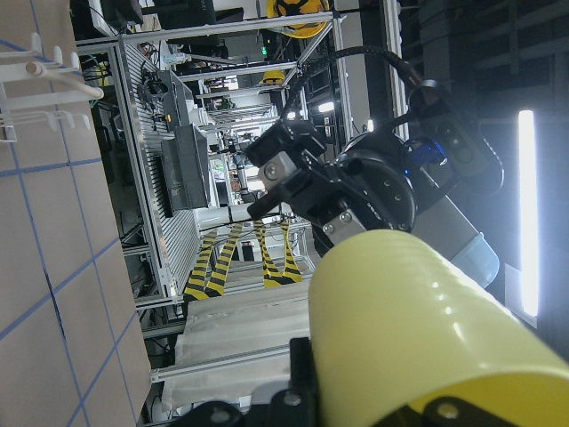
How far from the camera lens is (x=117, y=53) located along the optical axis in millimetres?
1728

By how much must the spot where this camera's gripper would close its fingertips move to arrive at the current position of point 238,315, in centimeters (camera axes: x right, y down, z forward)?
(-37.8, 70.0, 296.0)

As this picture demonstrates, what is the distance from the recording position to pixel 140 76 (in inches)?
76.40

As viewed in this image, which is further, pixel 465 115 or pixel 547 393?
pixel 465 115

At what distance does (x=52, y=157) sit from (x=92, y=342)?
0.430 meters

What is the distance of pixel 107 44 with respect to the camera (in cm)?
172.0

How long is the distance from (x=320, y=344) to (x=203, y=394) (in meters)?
2.419

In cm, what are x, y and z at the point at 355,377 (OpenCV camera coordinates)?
(1.8, 4.3, 10.8)

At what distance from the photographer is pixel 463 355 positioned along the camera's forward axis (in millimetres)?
101

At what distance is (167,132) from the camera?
2.182 meters

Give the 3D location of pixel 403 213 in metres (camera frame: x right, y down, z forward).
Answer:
(0.080, -0.001, 0.283)

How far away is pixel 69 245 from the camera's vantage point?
3.029 ft

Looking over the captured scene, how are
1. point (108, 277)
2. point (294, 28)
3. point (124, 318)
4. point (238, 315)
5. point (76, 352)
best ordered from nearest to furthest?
point (76, 352), point (108, 277), point (124, 318), point (294, 28), point (238, 315)

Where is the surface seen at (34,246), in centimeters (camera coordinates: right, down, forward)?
(-47.4, 5.9, 77.2)

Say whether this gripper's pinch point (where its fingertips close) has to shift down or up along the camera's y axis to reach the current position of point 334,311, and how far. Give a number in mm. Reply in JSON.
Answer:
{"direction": "up", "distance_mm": 26}

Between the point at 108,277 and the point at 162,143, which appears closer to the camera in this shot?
the point at 108,277

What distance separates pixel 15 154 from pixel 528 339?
0.870 m

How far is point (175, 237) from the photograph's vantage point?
2.148 meters

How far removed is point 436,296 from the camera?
0.122m

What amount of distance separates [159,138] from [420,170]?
187.9 centimetres

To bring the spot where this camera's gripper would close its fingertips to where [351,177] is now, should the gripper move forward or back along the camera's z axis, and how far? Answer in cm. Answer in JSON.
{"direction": "forward", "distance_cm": 11.8}

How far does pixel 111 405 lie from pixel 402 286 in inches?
42.84

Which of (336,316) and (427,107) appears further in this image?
(427,107)

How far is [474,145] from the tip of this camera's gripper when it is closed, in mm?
190

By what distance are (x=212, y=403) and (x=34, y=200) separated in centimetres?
84.1

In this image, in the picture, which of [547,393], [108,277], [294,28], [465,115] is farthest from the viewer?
[294,28]

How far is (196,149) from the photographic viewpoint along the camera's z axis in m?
1.961
